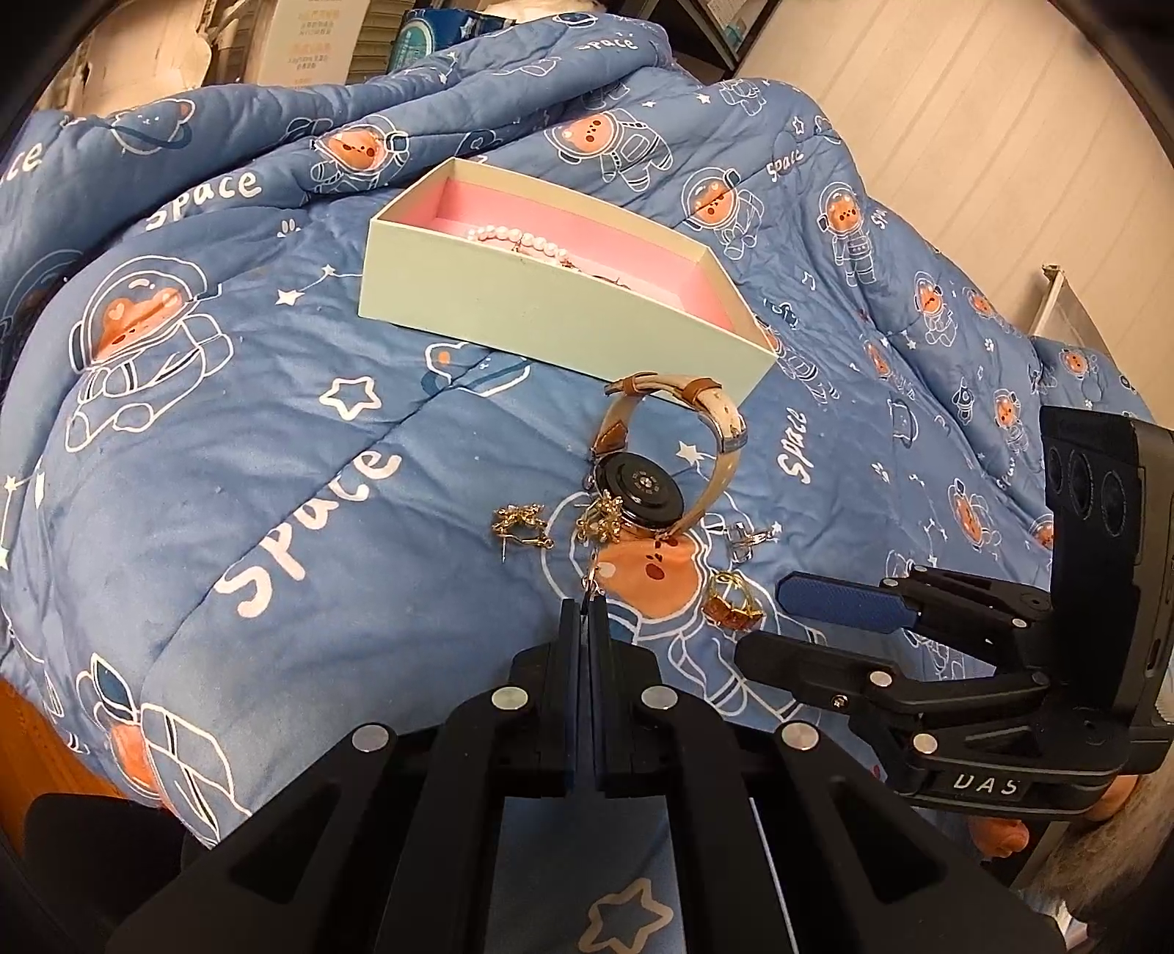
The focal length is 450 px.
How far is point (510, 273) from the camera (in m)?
0.17
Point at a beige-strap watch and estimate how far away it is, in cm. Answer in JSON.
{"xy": [654, 505], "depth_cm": 17.1}
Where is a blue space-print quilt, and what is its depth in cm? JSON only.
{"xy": [250, 558], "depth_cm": 9.6}
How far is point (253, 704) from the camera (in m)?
0.08
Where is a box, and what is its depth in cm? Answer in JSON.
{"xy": [682, 319], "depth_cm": 18.6}
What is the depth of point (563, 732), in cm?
7.4
